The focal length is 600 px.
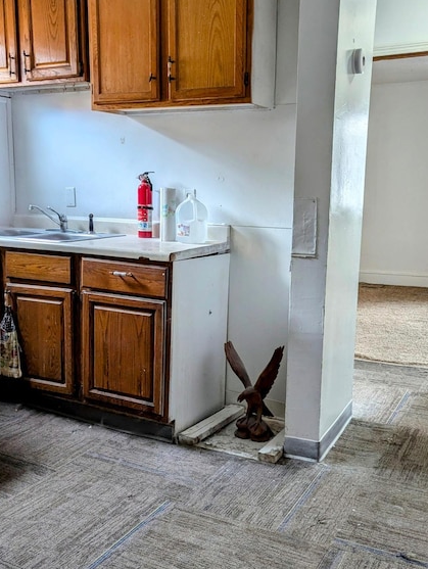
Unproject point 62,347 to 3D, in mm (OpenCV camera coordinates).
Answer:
(-762, 320, 3043)

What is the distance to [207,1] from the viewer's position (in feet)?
9.23

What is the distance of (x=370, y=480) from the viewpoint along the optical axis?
2.47 meters

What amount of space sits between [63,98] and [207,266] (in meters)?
1.48

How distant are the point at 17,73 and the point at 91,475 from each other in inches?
89.4

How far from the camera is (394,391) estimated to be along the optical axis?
3.59 m

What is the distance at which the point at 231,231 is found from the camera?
10.5ft

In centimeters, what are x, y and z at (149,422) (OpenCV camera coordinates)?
(-31, 66, 287)

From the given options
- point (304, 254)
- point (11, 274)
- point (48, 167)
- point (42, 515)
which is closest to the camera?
point (42, 515)

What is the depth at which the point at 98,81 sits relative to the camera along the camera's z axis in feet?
10.3

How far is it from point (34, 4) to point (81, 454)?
238 centimetres

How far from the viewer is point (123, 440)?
286 cm

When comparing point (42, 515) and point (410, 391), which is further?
point (410, 391)

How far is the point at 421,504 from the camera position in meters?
2.28

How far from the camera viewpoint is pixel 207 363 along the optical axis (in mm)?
3084

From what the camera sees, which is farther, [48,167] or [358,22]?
[48,167]

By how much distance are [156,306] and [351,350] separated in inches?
41.4

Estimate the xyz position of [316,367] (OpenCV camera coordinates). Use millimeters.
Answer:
(441, 358, 2587)

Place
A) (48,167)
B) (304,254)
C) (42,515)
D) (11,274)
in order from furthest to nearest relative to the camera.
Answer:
(48,167) > (11,274) > (304,254) > (42,515)

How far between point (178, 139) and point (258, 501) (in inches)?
76.6

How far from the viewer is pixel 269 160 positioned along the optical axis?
307 centimetres

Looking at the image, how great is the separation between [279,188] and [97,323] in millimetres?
1129

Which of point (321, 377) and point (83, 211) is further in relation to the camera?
point (83, 211)
